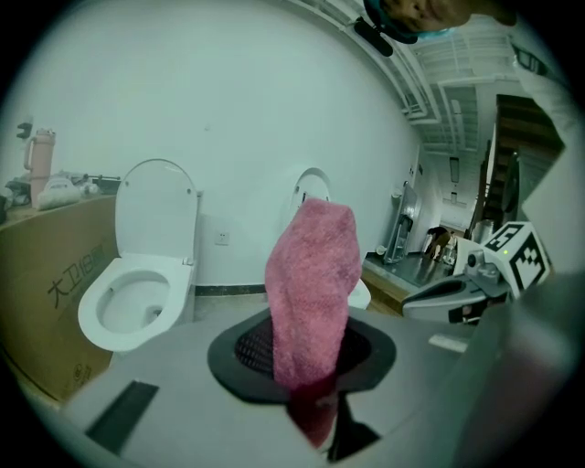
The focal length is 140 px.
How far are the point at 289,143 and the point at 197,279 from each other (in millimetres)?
1084

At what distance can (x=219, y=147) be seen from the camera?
63.8cm

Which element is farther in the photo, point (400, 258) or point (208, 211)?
point (400, 258)

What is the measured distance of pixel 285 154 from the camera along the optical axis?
2.717 ft

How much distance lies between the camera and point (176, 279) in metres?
0.406

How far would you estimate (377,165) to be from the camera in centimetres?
130.3

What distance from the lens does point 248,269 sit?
94.4cm

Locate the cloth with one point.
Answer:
[313,293]

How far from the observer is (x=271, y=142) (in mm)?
760

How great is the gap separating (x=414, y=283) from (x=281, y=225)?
4.916ft

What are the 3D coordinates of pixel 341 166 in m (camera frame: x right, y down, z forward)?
(0.401, -0.555, 1.070)

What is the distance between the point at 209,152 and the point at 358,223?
1.423 m

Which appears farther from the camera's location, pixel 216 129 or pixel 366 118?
pixel 366 118

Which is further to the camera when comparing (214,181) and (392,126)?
(392,126)

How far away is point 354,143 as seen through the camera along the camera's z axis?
1.062 metres

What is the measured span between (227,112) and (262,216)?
66.2cm

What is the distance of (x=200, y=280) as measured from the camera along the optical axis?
0.799 m

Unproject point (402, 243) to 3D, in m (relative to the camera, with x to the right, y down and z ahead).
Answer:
(1.570, 0.164, 1.693)
